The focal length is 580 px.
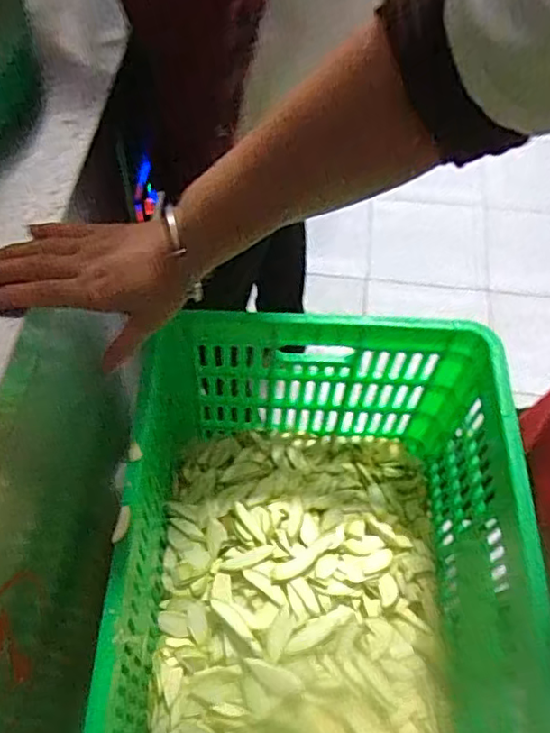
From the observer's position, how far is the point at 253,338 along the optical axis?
0.73 meters

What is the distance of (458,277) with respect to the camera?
1606 mm

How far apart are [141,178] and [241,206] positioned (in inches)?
15.88

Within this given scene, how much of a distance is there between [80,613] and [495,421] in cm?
55.4

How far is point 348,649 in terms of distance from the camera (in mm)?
658

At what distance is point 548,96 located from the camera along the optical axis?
312 mm

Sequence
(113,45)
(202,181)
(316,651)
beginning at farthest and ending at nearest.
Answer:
(316,651)
(113,45)
(202,181)

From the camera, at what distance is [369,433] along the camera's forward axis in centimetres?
88.1

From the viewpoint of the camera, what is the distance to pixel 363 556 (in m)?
0.75

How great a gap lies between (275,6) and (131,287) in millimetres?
309

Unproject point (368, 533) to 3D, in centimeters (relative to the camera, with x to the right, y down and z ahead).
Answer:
(12.6, 23.0, 77.6)

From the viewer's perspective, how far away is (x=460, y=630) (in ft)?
2.16

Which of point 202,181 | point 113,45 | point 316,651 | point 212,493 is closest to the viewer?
point 202,181

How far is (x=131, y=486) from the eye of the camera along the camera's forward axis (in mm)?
576

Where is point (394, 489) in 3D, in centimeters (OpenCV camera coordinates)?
(17.0, 18.1, 83.9)

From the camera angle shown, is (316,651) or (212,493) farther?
(212,493)

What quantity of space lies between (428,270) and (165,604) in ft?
3.76

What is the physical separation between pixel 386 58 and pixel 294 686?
0.59 metres

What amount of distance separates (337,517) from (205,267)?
1.500 feet

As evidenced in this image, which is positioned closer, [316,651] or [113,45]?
[113,45]

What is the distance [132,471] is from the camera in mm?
586

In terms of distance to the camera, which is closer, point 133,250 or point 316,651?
point 133,250

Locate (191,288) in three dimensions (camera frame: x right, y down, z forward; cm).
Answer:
(-6.4, -5.4, 45.5)
